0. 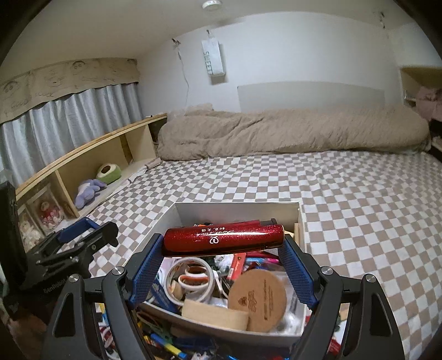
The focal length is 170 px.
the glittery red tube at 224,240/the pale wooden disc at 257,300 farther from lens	the pale wooden disc
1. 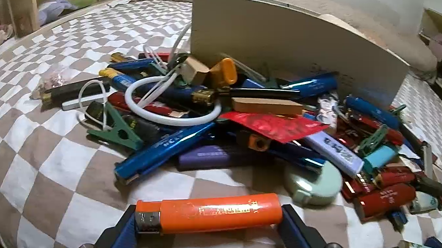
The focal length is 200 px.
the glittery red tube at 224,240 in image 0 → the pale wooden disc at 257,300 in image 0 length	15 centimeters
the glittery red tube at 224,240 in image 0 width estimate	2 centimeters
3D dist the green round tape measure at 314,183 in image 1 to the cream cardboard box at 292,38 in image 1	17 centimeters
